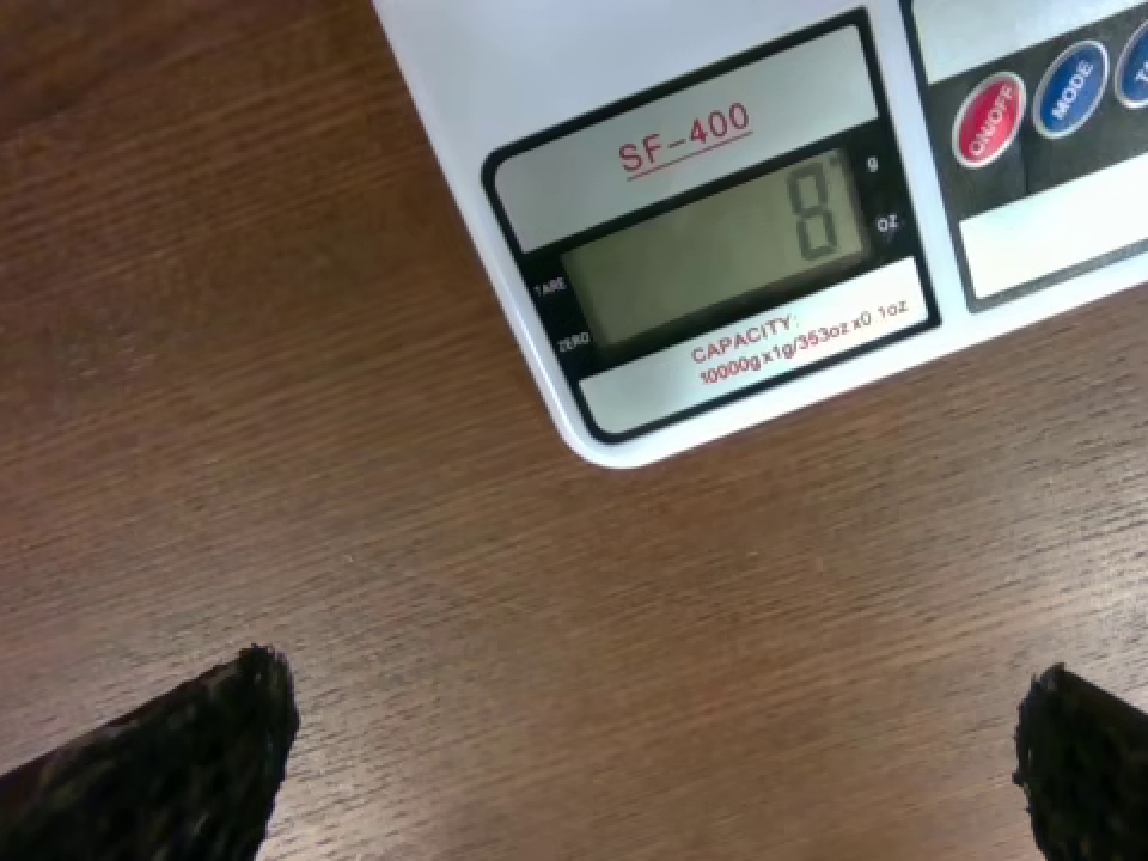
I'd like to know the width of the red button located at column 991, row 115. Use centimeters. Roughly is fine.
1 cm
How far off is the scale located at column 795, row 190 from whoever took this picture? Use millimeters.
136 mm
